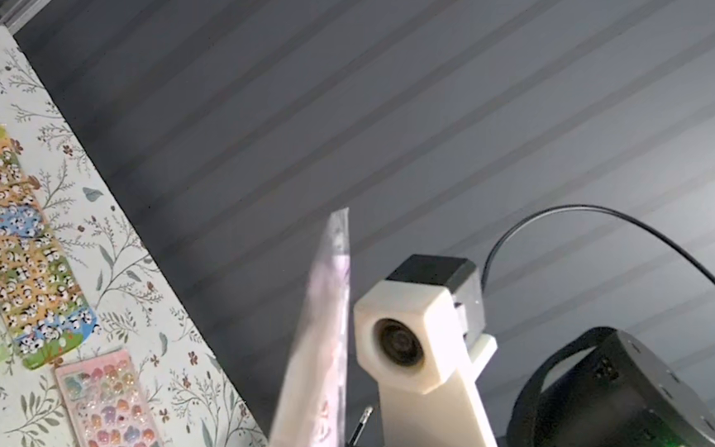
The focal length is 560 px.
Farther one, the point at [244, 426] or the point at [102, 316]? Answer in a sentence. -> That's the point at [244, 426].
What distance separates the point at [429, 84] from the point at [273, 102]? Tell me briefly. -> About 17.4 centimeters apart.
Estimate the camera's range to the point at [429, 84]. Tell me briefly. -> Maybe 61.0 centimeters.
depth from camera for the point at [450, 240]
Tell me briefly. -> About 65.6 centimeters.
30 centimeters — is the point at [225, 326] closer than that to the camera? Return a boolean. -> False
